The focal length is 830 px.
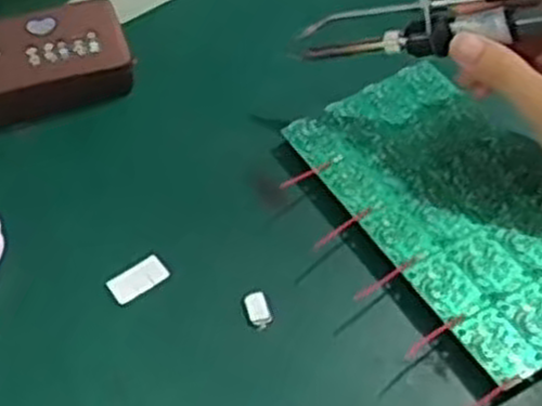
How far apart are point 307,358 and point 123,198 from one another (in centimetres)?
13.4

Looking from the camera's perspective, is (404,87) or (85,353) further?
(404,87)

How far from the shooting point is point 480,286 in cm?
43.7

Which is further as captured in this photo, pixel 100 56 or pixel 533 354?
pixel 100 56

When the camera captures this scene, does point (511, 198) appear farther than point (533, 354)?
Yes

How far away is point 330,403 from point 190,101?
19.8 centimetres

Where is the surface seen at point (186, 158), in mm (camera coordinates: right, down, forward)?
(-50, -26, 490)

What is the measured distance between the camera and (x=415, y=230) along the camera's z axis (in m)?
0.453

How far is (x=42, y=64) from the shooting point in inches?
18.78

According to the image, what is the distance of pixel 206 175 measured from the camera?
485 millimetres

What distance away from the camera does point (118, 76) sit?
0.494 meters

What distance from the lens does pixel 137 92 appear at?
0.507 m

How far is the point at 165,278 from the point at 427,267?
0.131 m

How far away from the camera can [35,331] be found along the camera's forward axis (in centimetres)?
42.0

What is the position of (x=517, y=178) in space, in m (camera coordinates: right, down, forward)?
(0.126, -0.014, 0.472)

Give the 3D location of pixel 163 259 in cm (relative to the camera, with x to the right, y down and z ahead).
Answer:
(-5.8, 3.0, 44.8)

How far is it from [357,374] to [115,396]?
0.384 feet

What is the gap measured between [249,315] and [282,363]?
28 millimetres

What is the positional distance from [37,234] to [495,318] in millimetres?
235

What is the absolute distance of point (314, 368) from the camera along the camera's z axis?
42.4cm

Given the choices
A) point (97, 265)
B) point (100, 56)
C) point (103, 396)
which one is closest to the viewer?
point (103, 396)

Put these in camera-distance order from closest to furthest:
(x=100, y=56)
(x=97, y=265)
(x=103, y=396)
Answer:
1. (x=103, y=396)
2. (x=97, y=265)
3. (x=100, y=56)

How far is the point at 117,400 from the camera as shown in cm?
40.4
